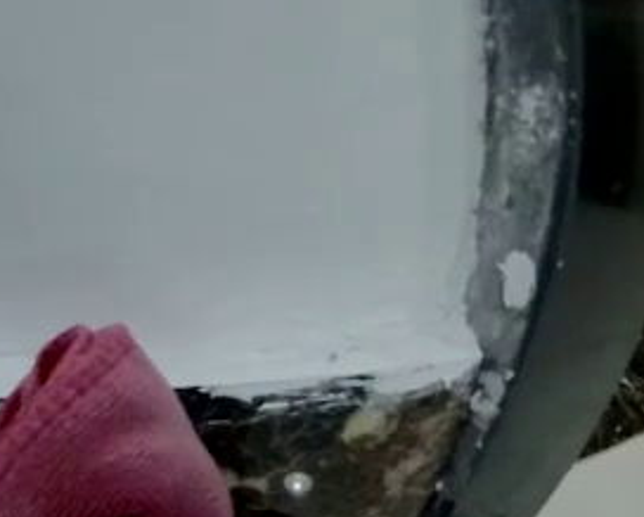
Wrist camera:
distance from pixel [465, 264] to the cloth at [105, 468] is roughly 0.11 m
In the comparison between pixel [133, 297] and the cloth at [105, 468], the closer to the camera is the cloth at [105, 468].
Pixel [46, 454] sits 0.05 m from the camera.
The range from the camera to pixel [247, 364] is 0.09 m.
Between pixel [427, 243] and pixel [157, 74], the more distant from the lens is pixel [427, 243].
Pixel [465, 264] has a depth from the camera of 0.11 m.
